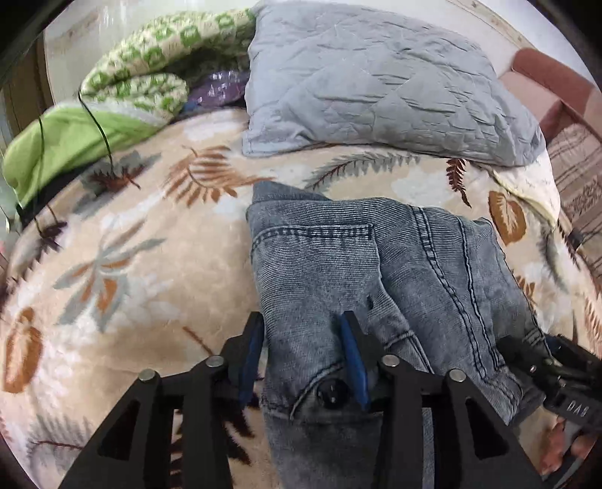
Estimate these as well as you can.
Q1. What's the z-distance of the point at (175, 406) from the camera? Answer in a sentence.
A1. The camera sees the point at (175, 406) at a depth of 60 millimetres.

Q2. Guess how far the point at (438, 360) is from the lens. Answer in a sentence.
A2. The point at (438, 360) lies at roughly 98 millimetres from the camera.

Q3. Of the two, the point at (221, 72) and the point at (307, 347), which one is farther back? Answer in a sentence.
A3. Of the point at (221, 72) and the point at (307, 347), the more distant from the viewpoint is the point at (221, 72).

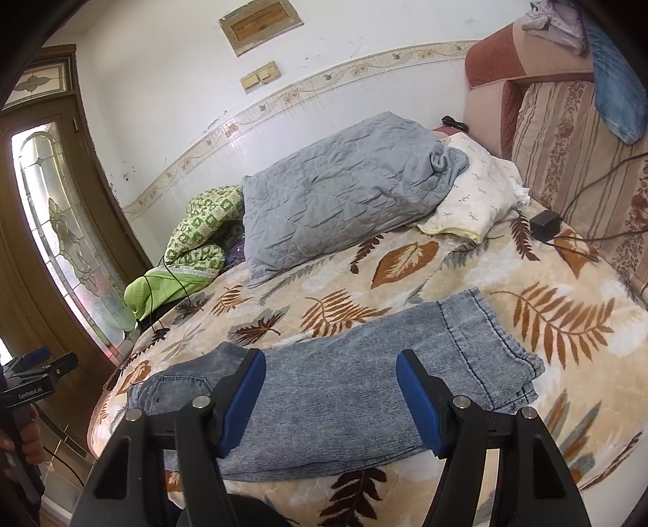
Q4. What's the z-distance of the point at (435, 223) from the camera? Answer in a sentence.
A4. The camera sees the point at (435, 223) at a depth of 509 millimetres.

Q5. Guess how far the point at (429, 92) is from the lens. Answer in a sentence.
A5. The point at (429, 92) lies at roughly 722 millimetres from the camera.

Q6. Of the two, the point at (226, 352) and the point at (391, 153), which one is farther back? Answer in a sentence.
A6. Of the point at (226, 352) and the point at (391, 153), the more distant from the viewpoint is the point at (391, 153).

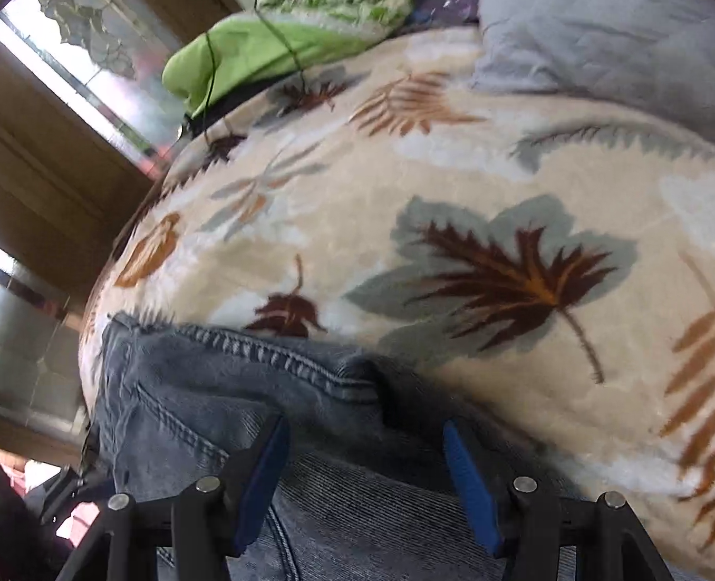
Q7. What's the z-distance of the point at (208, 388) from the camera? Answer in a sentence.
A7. The camera sees the point at (208, 388) at a depth of 147 millimetres.

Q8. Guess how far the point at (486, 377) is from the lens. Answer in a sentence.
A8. The point at (486, 377) lies at roughly 139 millimetres from the camera.

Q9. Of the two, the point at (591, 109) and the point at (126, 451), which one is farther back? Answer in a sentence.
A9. Of the point at (591, 109) and the point at (126, 451), the more distant from the viewpoint is the point at (591, 109).

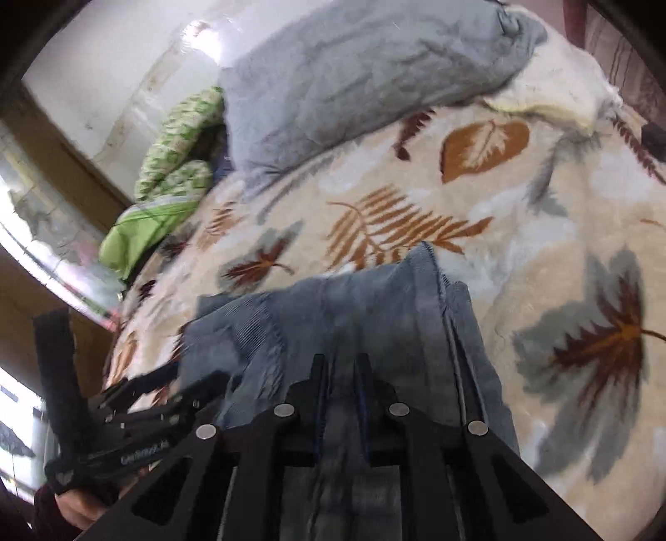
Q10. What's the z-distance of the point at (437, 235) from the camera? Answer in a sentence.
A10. The camera sees the point at (437, 235) at a depth of 194 millimetres.

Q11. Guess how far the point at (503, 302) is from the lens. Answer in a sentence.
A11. The point at (503, 302) lies at roughly 137 millimetres from the camera.

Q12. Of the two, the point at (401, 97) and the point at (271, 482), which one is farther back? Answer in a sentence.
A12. Of the point at (401, 97) and the point at (271, 482), the more distant from the viewpoint is the point at (401, 97).

